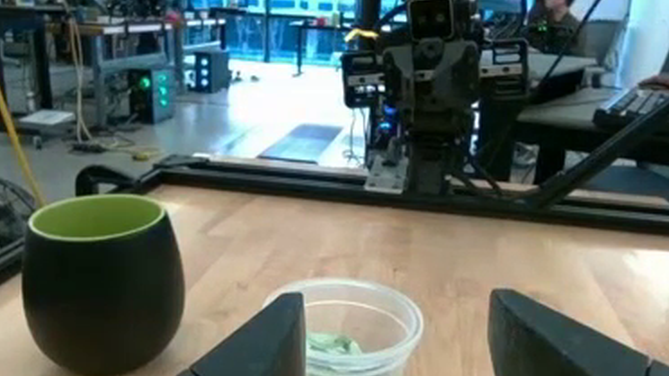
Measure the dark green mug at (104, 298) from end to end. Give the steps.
True size ≈ 12.4 cm
Endpoints: (93, 197), (112, 372)
Size in the image = sqrt((112 - 93)^2 + (372 - 197)^2) = 176 px
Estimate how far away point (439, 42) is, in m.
0.569
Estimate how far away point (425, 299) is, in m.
0.530
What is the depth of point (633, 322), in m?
0.511
